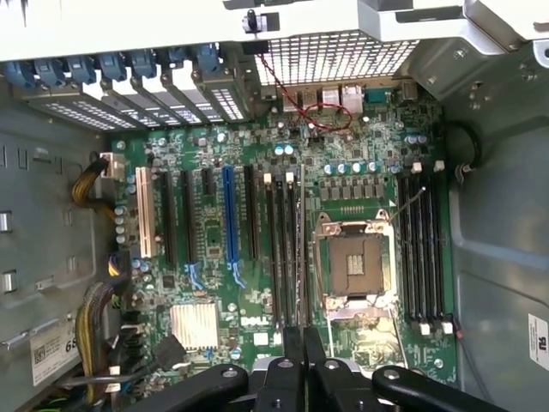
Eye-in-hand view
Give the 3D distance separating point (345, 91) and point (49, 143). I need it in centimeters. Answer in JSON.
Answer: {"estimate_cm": 24.4}
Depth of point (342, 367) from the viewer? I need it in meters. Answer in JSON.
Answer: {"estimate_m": 0.107}
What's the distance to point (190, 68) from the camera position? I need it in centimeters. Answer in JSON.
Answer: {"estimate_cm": 22.0}
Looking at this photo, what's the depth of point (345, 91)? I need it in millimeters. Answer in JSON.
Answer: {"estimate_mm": 293}
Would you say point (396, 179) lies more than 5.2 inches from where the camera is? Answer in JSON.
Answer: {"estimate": true}
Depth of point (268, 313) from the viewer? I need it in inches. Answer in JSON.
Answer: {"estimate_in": 13.0}
